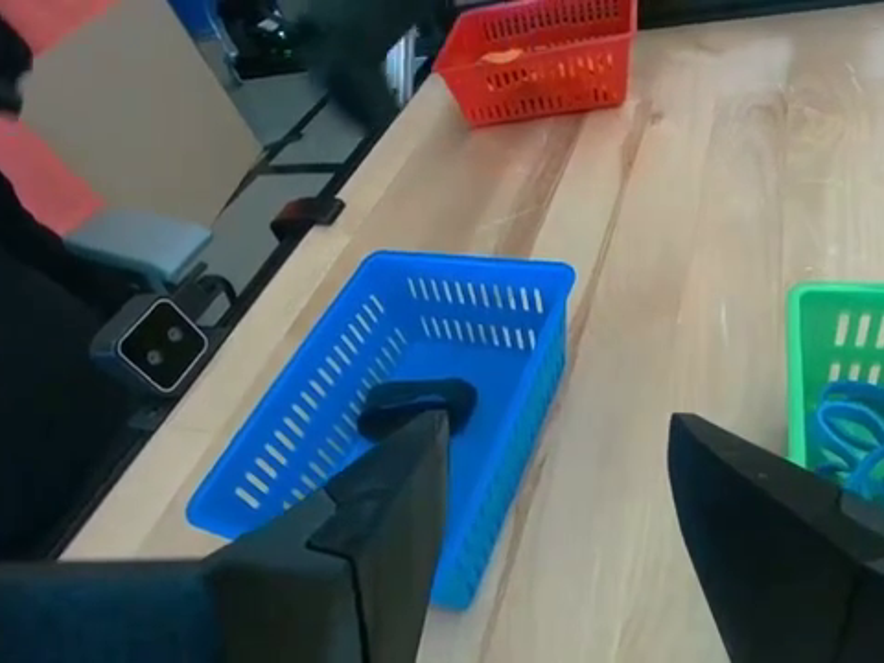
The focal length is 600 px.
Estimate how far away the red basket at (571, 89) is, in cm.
43.6
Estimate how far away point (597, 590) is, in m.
0.222
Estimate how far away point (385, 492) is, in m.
0.071
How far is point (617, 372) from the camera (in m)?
0.287
